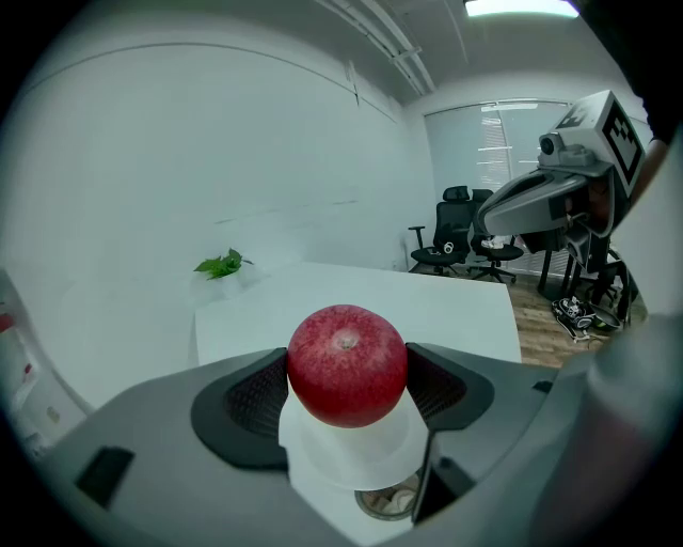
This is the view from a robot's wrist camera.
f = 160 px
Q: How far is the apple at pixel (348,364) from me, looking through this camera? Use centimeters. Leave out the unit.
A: 6.5
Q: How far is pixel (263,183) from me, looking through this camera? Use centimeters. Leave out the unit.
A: 68.5
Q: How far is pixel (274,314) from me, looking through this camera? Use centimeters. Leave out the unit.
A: 41.9
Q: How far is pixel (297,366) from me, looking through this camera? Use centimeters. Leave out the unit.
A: 7.1
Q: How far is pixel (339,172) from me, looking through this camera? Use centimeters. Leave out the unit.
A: 104.8
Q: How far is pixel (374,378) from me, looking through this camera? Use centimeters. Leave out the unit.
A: 6.4
